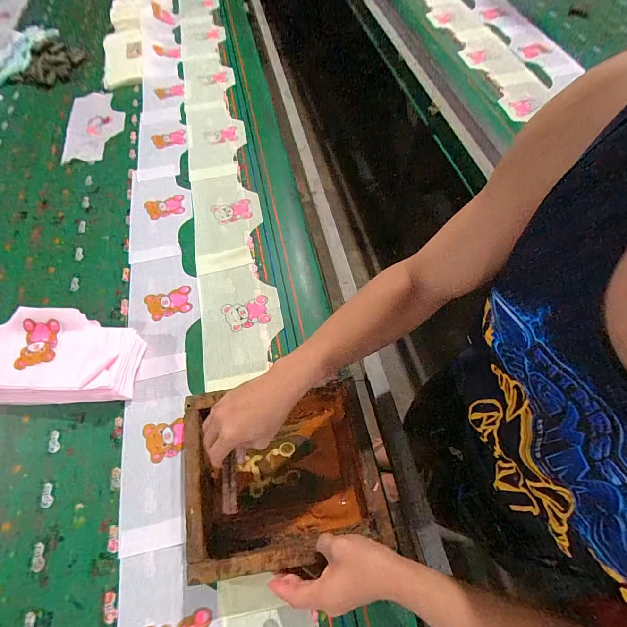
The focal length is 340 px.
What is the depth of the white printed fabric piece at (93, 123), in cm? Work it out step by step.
Opposite edges: (94, 92), (94, 163)
True span ≈ 19.1 cm
Span in pixels = 163 - 92 = 71 px
Depth = focal length × true span / span in pixels = 340 × 19.1 / 71 = 91.5 cm
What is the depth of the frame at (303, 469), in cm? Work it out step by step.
Opposite edges: (183, 483), (381, 483)
True span ≈ 28.6 cm
Span in pixels = 381 - 183 = 198 px
Depth = focal length × true span / span in pixels = 340 × 28.6 / 198 = 49.1 cm
